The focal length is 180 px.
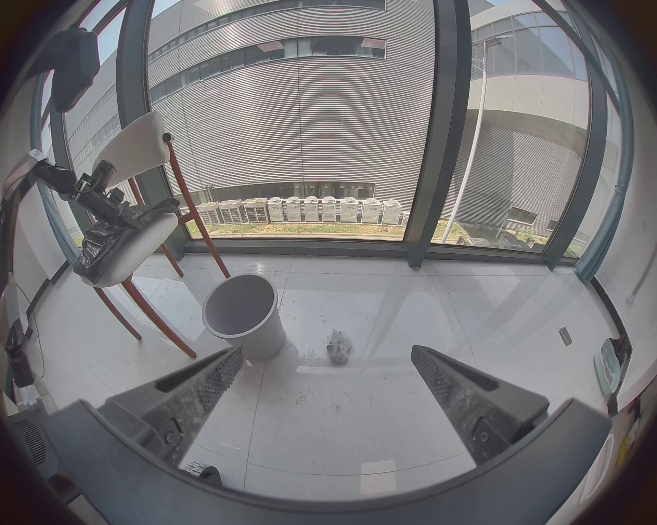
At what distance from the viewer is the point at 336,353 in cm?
53.2

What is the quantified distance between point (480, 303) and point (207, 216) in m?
1.586

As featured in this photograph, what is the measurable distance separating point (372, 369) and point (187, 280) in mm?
1010

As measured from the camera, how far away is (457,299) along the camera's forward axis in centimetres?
73.6

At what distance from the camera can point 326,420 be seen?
41.4 centimetres

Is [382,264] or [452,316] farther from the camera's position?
[382,264]

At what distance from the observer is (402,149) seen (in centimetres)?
68.1

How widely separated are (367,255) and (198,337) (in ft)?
2.937

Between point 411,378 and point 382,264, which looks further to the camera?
point 382,264

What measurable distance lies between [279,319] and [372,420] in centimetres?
42.1

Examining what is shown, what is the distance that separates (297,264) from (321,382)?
58.3cm

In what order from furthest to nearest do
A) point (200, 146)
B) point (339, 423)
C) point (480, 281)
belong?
point (480, 281)
point (200, 146)
point (339, 423)

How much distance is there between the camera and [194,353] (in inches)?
20.83

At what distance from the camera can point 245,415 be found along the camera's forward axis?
408 millimetres

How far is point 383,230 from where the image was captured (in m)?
0.958

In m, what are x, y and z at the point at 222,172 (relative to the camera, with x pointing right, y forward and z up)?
(-0.537, 0.767, 0.465)

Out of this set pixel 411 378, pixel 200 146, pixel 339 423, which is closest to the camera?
pixel 339 423

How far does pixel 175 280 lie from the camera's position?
2.701 feet

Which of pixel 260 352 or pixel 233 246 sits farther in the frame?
pixel 233 246

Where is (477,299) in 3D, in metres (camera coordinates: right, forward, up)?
(0.762, 0.729, -0.184)

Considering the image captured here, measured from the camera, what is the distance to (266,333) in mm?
451

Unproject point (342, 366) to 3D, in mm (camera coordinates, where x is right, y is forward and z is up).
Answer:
(48, 546, -345)

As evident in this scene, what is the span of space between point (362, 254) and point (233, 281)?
25.94 inches
